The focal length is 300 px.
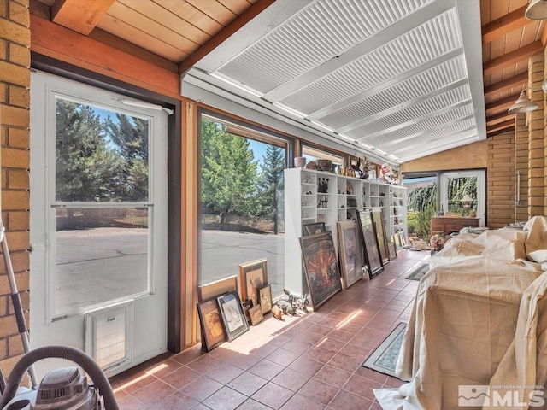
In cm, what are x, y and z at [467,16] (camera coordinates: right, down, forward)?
(146, -142, 226)

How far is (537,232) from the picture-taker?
2092mm

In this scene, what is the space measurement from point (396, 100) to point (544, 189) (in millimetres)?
1806

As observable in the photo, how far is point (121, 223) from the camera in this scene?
229 cm

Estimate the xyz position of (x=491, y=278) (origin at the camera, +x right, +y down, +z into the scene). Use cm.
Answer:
(104, 35, 144)

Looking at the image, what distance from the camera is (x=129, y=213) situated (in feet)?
7.64

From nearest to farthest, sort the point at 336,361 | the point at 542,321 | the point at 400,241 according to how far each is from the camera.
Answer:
the point at 542,321 → the point at 336,361 → the point at 400,241

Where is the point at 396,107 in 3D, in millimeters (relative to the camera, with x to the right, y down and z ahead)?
(1566, -1250, 3842)

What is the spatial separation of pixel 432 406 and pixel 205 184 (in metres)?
2.33

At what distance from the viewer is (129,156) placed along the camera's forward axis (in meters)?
2.33

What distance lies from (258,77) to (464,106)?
137 inches

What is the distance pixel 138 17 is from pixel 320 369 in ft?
8.83

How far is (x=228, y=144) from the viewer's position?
124 inches

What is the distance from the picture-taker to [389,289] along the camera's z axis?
4.24 m

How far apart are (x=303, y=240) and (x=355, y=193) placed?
86.2 inches

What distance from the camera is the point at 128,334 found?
2264mm

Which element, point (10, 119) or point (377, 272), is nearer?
point (10, 119)

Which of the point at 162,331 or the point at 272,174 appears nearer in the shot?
the point at 162,331

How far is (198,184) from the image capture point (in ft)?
8.94

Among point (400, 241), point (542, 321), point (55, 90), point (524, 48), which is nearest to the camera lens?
point (542, 321)

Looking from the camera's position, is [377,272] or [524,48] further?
[377,272]

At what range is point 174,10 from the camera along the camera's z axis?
5.94 feet

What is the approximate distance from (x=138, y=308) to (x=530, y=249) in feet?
9.30
